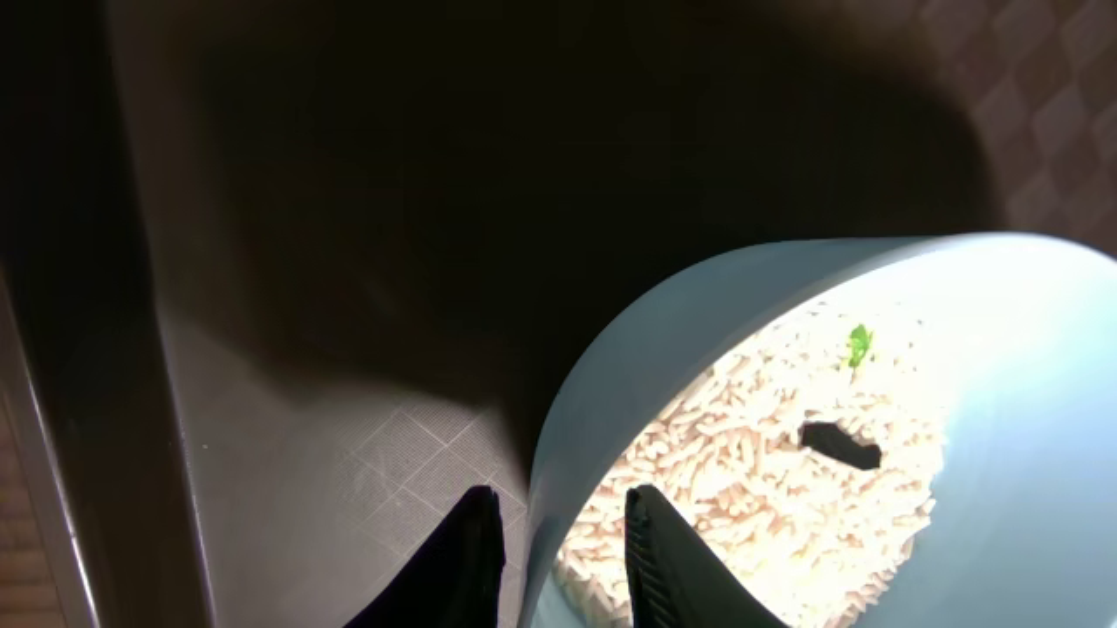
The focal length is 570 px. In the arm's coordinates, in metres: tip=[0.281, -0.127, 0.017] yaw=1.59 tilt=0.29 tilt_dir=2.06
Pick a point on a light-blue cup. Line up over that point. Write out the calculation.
Light-blue cup: pixel (1009, 566)
Spot straight below the gripper: (535, 458)
Offset right in the image ≈ 0.096 m
Offset up in the image ≈ -0.024 m
Image right, in the arm's axes = (cos(yaw), sin(yaw)) = (cos(1.59), sin(1.59)) = (-0.019, 1.000)
Image up, in the arm's axes = (-sin(yaw), cos(yaw)) = (-1.000, -0.019)
Move = offset right * image right + offset up * image up = 0.096 * (-0.019, 1.000) + (-0.024) * (-1.000, -0.019) = (0.022, 0.096) m
Goal = tip + move = (0.281, -0.127) + (0.022, 0.096) = (0.303, -0.031) m
Length of the move = sqrt(0.022^2 + 0.096^2) = 0.098 m
Already lined up (within 0.02 m)? 0.098 >= 0.02, so no
